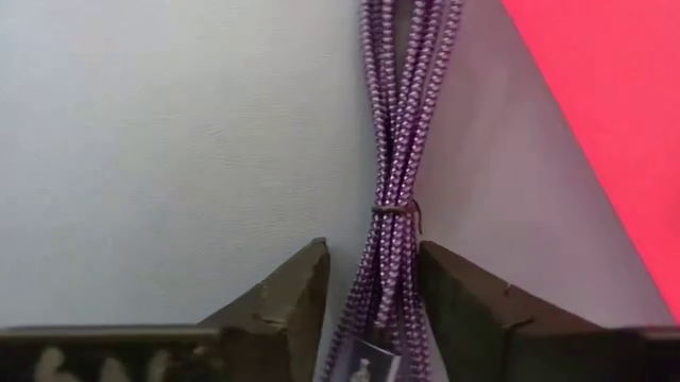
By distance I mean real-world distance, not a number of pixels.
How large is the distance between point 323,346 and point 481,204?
72mm

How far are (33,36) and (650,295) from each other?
0.23 meters

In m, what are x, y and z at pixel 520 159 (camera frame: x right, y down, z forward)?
(0.064, -0.013, 0.125)

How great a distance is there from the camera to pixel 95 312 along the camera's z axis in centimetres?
10.5

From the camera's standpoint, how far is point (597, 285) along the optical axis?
0.410 feet

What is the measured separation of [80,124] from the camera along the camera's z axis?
0.11m

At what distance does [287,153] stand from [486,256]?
0.255 feet

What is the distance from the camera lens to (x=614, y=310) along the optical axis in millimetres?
125

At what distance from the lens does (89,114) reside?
10.9cm

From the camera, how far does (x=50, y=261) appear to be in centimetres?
10.5

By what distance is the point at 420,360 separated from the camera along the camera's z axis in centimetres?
10.0

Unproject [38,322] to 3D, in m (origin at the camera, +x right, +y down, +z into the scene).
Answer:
(-0.092, 0.039, 0.103)

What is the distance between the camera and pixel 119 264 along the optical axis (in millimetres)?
107
